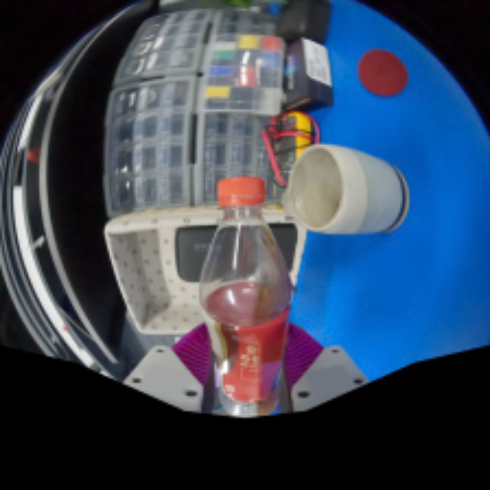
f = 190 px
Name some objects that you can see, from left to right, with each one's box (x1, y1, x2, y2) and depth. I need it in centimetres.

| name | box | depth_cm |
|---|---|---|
| clear plastic organizer box | [105, 77, 195, 217] | 26.4 |
| white plastic basket | [105, 206, 306, 335] | 33.8 |
| black rectangular device | [175, 223, 298, 282] | 28.8 |
| clear plastic organizer box | [192, 114, 282, 206] | 32.4 |
| yellow multimeter | [273, 112, 313, 182] | 27.8 |
| white ceramic cup | [282, 144, 409, 234] | 16.9 |

